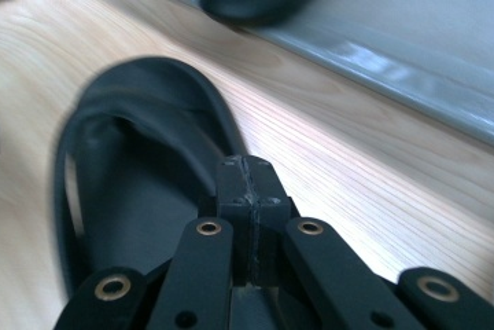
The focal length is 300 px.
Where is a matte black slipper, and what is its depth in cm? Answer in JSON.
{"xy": [136, 101], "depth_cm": 18.1}
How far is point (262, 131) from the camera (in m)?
0.20
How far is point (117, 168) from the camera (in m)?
0.19
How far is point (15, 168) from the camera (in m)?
0.24
